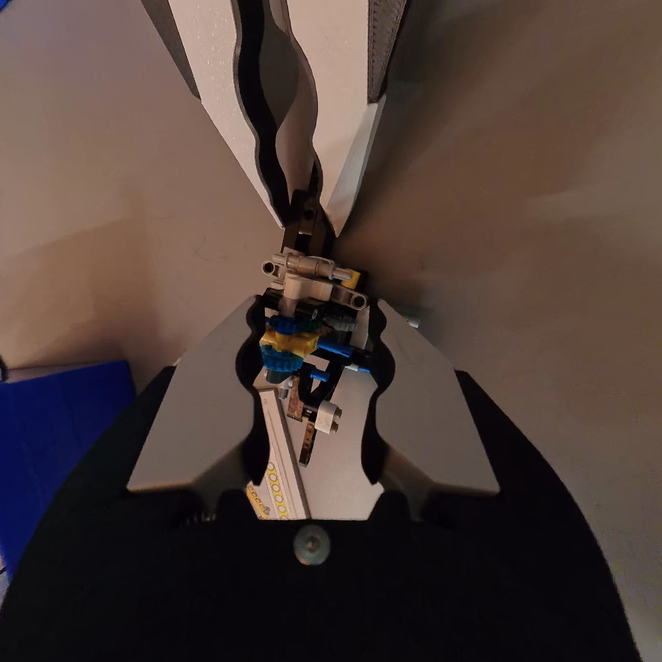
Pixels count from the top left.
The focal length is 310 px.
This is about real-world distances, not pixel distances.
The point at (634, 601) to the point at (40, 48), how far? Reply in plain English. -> A string stretched from the point at (634, 601) to the point at (40, 48) would measure 19.4 inches.
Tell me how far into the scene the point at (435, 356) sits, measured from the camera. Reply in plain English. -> The distance from the camera to the point at (435, 356) is 3.9 inches.
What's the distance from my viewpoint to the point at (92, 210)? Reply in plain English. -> Along the camera's viewing axis, the point at (92, 210) is 8.9 inches out.
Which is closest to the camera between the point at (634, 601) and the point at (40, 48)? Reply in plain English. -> Looking at the point at (634, 601) and the point at (40, 48), what sits nearer the lens is the point at (634, 601).
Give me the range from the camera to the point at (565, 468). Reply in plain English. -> Relative to the camera, the point at (565, 468) sits at a depth of 6.1 inches.
